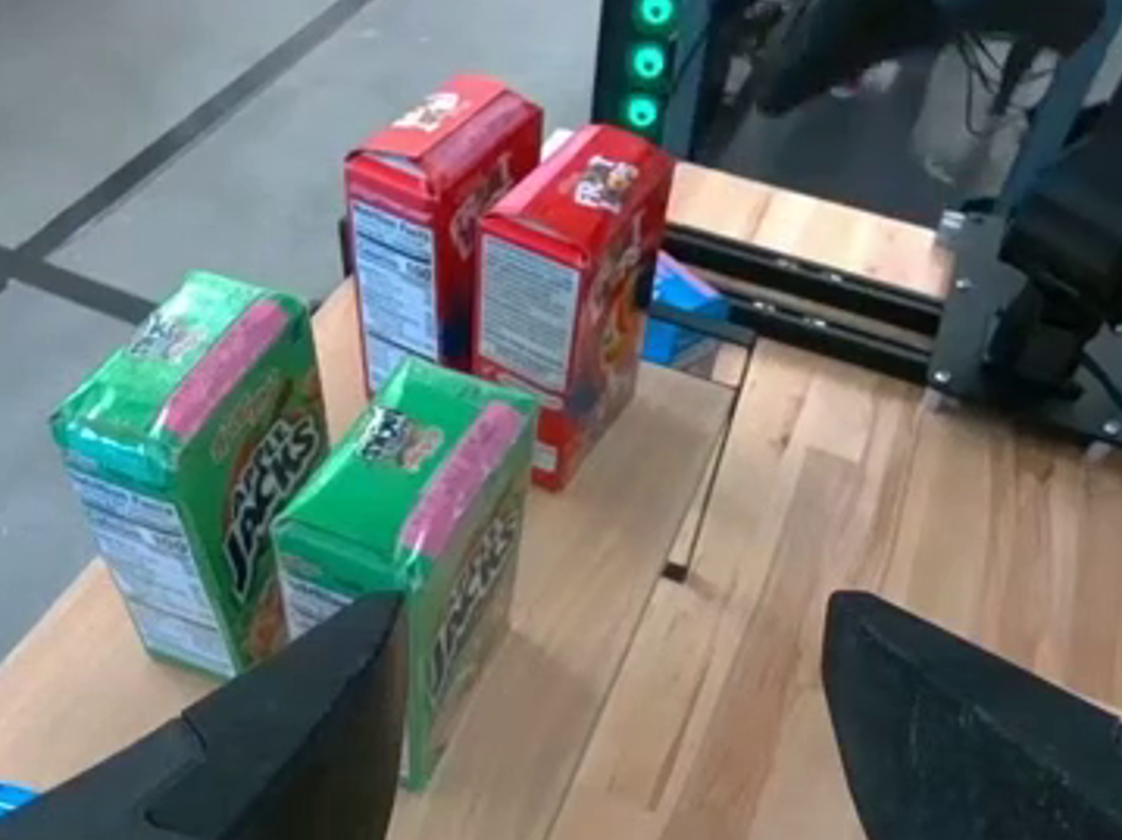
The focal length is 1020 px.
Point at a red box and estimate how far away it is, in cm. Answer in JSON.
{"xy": [445, 160], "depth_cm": 35.1}
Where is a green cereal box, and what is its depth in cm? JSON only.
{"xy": [189, 429], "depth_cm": 26.7}
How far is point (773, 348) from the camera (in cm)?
70.8
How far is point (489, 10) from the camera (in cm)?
293.1
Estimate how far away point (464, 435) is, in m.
0.266
